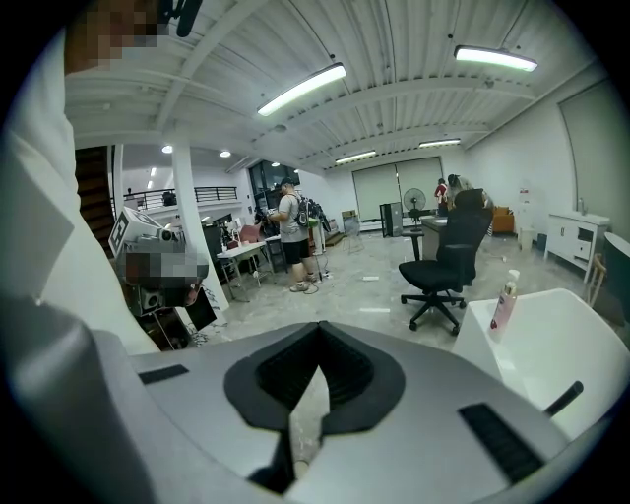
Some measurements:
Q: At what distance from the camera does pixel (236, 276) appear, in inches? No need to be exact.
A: 104in
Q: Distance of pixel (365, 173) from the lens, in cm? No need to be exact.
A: 519cm
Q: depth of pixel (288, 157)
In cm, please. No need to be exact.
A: 378cm
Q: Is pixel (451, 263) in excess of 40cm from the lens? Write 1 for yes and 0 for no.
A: 1
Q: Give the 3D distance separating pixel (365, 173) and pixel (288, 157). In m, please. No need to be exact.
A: 3.02m
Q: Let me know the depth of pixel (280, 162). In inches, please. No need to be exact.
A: 145in
